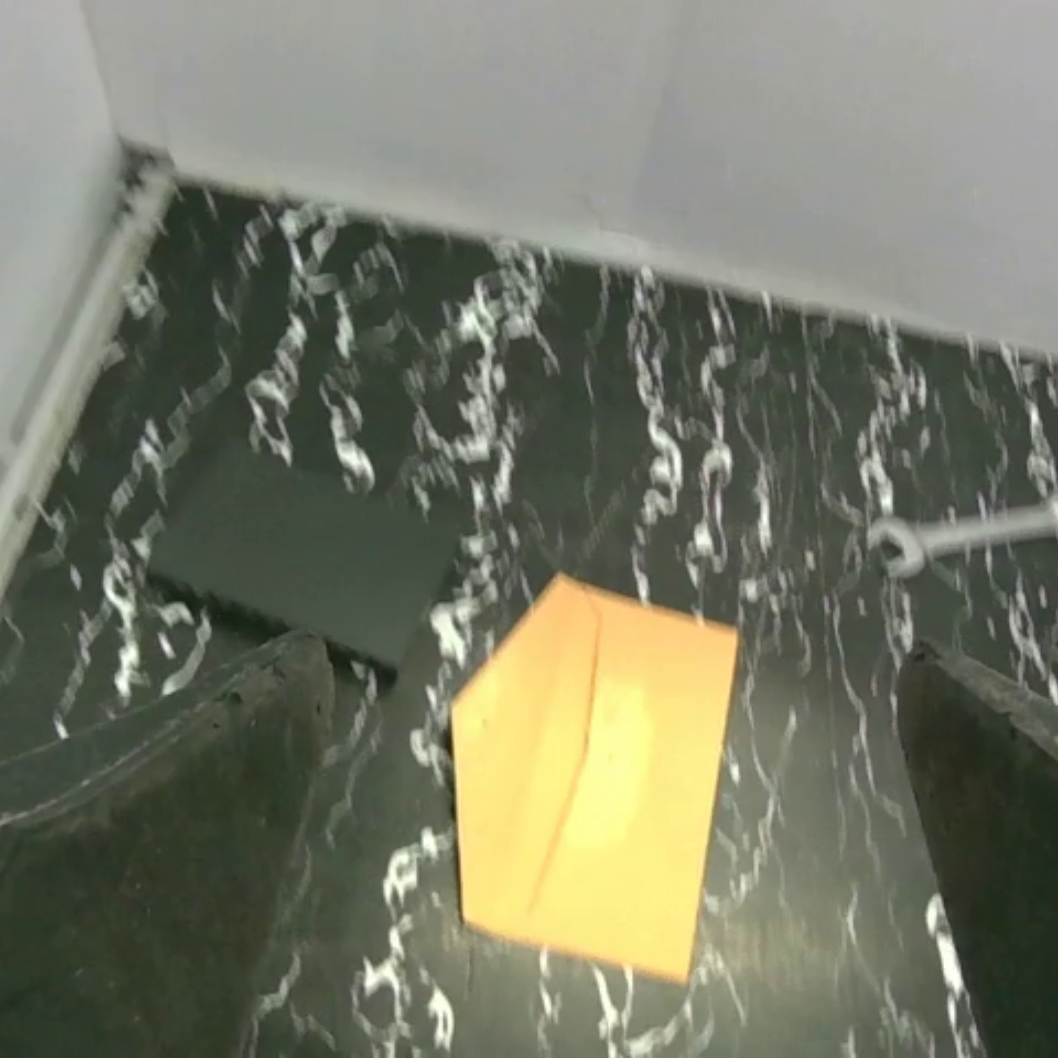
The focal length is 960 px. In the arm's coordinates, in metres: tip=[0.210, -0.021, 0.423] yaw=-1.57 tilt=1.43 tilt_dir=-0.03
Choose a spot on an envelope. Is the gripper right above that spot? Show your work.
Envelope: pixel (587, 717)
Spot straight below the gripper: (423, 972)
Gap right in the picture ≈ 0.083 m
Gap up in the picture ≈ 0.147 m
Picture right, in the arm's axes = (cos(yaw), sin(yaw)) = (cos(-1.57), sin(-1.57)) = (0.001, -1.000)
Picture up, in the arm's axes = (-sin(yaw), cos(yaw)) = (1.000, 0.001)
Move = gap right × picture right + gap up × picture up = 0.083 × (0.001, -1.000) + 0.147 × (1.000, 0.001) = (0.147, -0.083) m
Target = tip + move = (0.210, -0.021) + (0.147, -0.083) = (0.357, -0.104) m
Distance to move = √(0.147² + (-0.083)²) = 0.169 m
Lined up (within 0.02 m)? 0.169 ≥ 0.02, so no
